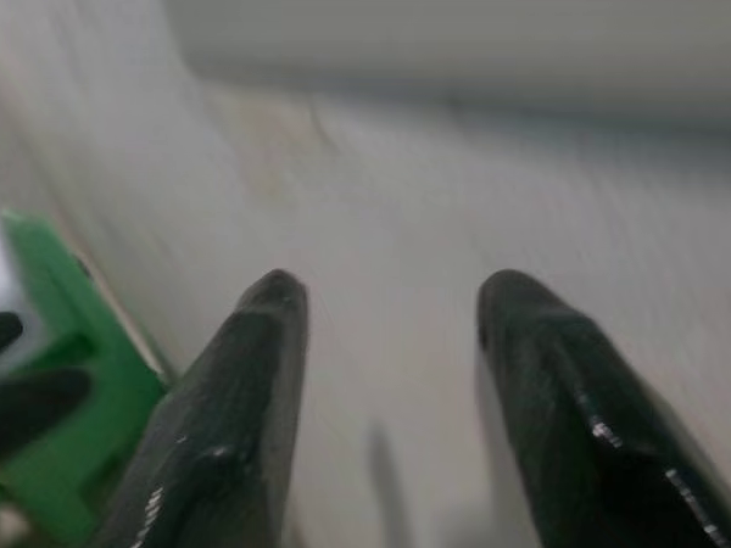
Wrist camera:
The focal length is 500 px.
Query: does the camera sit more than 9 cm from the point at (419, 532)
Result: yep
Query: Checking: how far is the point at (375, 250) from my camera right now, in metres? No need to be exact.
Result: 0.14 m
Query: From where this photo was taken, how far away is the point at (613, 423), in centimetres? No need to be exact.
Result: 6 cm
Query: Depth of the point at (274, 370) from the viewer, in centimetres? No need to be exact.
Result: 7 cm
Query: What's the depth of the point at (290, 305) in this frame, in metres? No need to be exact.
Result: 0.09 m
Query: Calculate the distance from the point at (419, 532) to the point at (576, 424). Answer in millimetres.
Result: 168 mm
